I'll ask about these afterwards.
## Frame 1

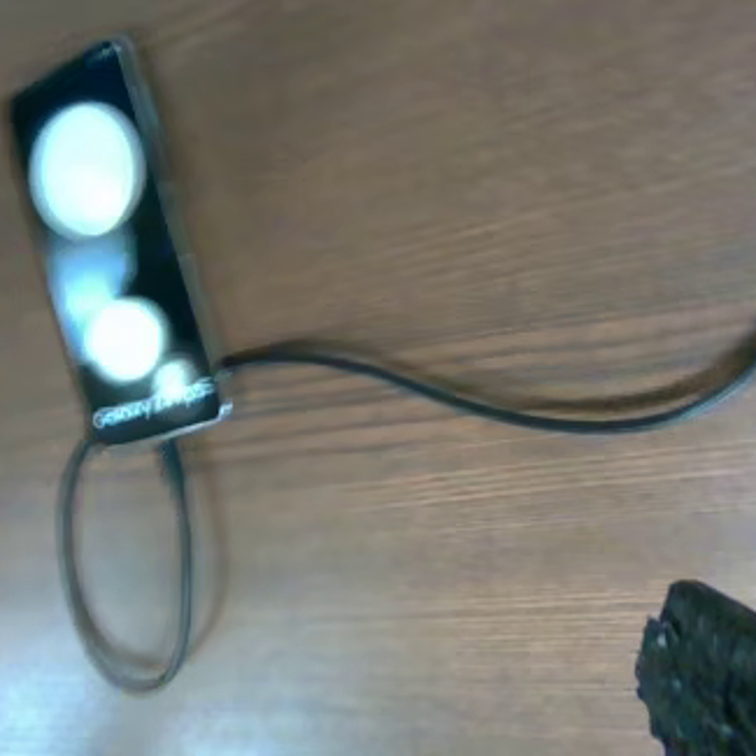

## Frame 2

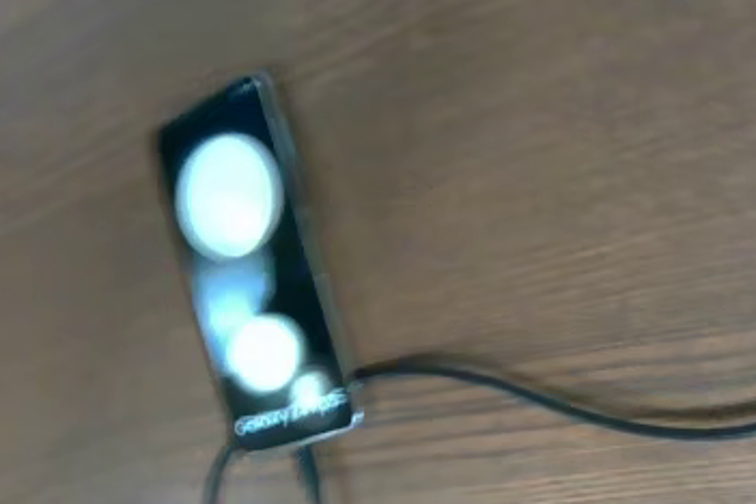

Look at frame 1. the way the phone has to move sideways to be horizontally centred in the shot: right.
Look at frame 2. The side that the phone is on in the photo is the left.
